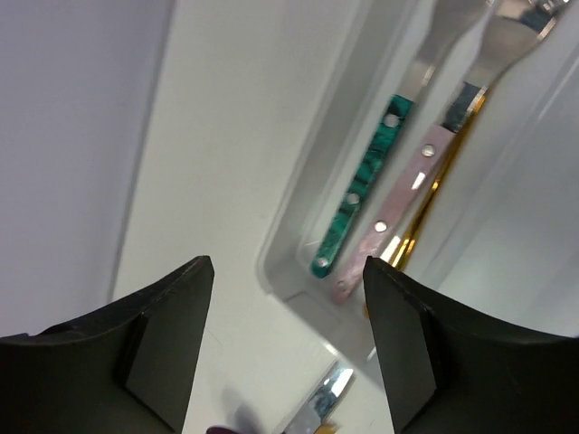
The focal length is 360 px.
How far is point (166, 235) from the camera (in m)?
0.335
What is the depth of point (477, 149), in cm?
16.7
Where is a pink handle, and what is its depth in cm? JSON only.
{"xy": [437, 140], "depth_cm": 17.0}
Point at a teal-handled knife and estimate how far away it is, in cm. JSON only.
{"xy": [455, 17], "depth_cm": 16.3}
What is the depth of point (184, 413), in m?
0.113
